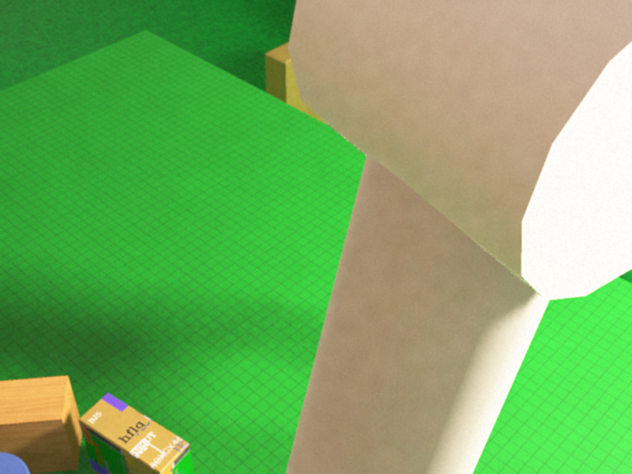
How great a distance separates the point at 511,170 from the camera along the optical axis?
0.20 metres

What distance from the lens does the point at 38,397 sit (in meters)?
0.61

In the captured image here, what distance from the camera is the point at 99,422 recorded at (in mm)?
587

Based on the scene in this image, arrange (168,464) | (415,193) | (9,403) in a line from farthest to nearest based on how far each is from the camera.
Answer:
(9,403)
(168,464)
(415,193)

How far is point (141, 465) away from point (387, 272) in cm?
36.5

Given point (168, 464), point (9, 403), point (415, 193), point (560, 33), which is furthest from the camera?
point (9, 403)

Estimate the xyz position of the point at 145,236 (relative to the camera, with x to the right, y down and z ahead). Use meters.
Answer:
(-0.174, 0.000, 0.844)

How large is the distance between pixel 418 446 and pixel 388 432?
1.2 centimetres

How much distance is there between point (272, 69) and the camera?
5.000ft

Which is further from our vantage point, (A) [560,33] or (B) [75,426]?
(B) [75,426]

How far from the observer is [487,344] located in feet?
0.89

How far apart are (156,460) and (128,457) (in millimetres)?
23

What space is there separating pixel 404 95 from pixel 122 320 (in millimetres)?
576

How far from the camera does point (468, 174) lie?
215 mm

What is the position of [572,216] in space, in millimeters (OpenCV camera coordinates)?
(68, -5, 218)

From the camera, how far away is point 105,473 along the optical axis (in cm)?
61.9

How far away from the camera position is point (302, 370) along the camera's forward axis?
0.71m

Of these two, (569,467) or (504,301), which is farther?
(569,467)

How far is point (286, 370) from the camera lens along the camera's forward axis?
2.343ft

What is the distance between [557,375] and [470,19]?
55.6cm

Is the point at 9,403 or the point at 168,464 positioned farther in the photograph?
the point at 9,403

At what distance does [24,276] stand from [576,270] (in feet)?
2.18

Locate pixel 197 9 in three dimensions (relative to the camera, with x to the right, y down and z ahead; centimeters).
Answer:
(-39.0, -74.7, 270.6)
